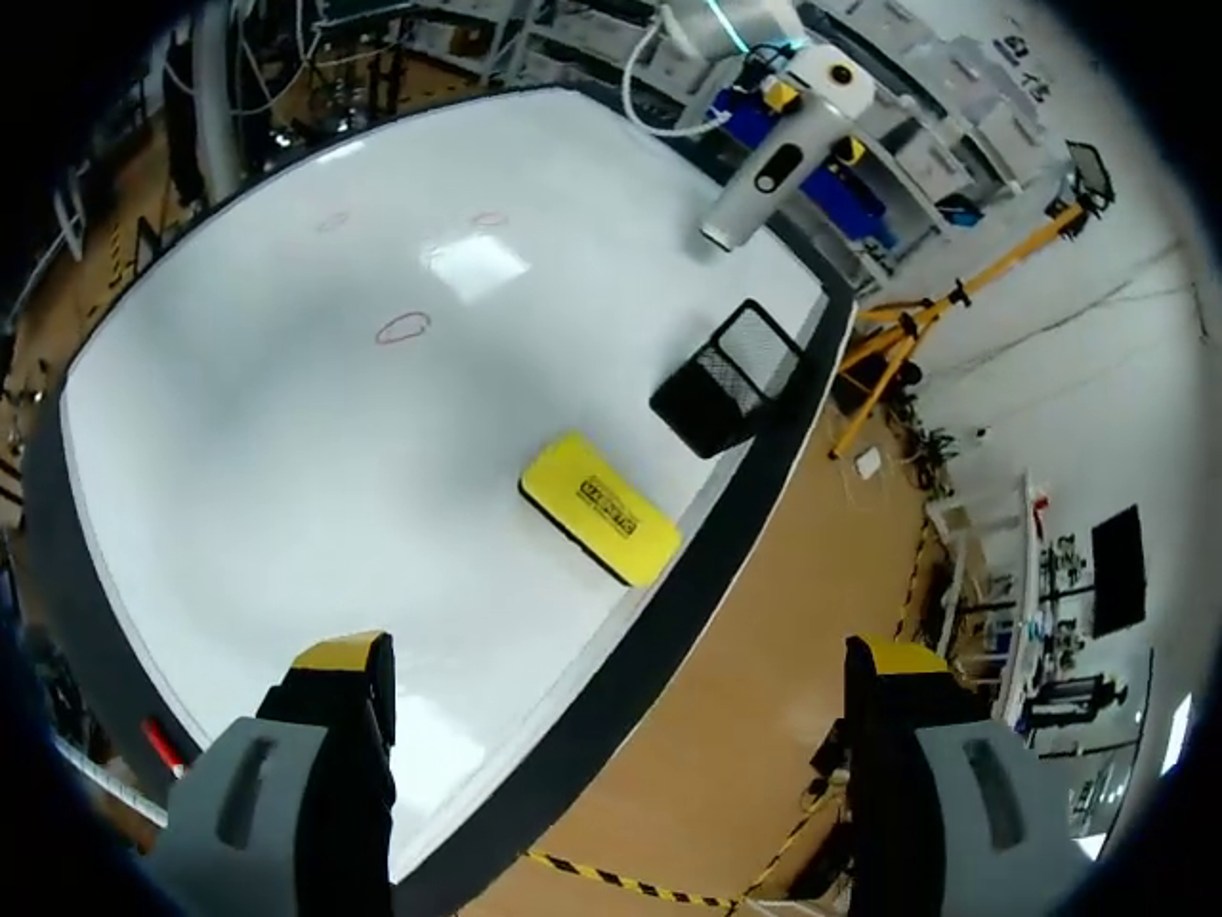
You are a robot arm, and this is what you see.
- Planning a pinch grasp: is the yellow eraser near (569, 482) narrower than the 0.1 metres finger gap?
- yep
- how long is the thing, the yellow eraser near (569, 482)
- 0.107 metres
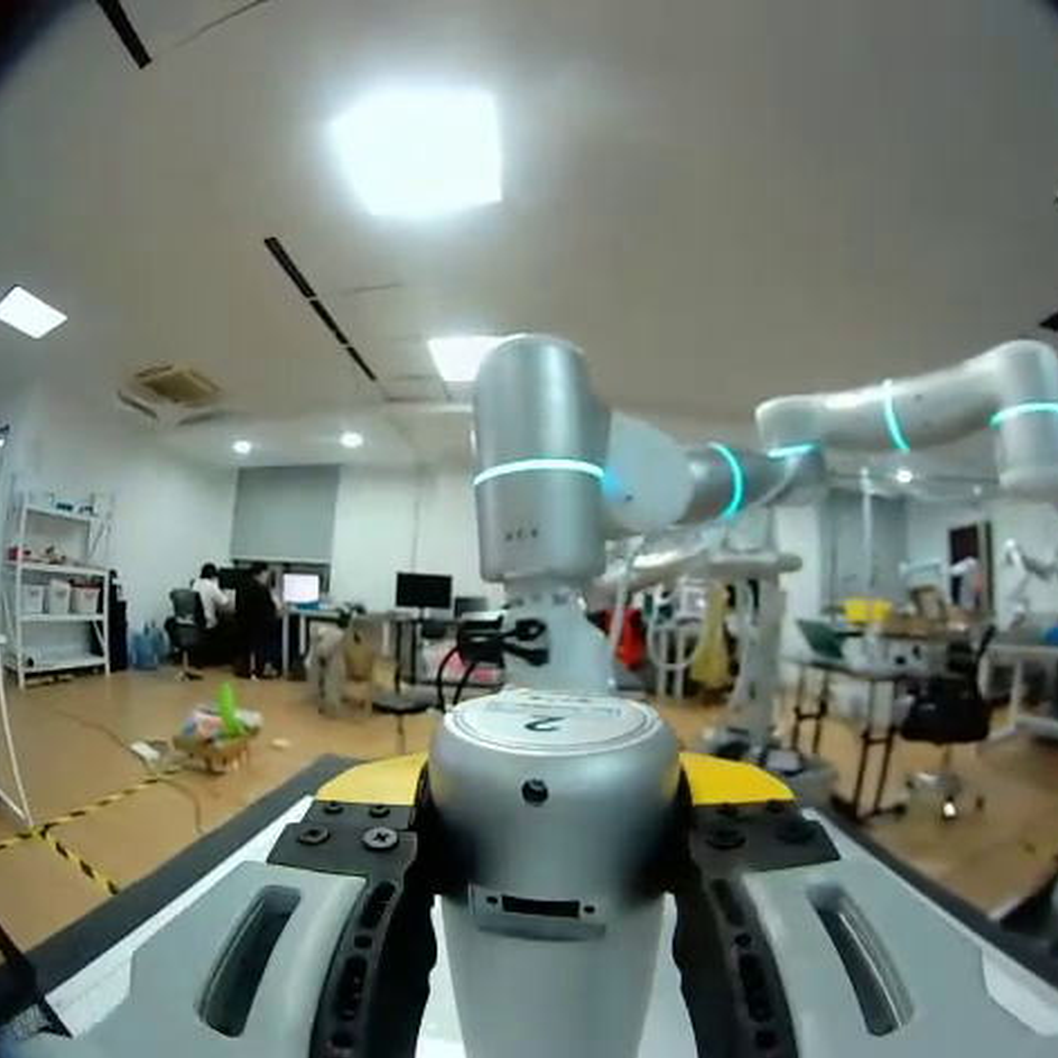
- Planning a pinch grasp: is the metal cylinder near (539, 415) narrower than the 0.052 metres finger gap?
- nope
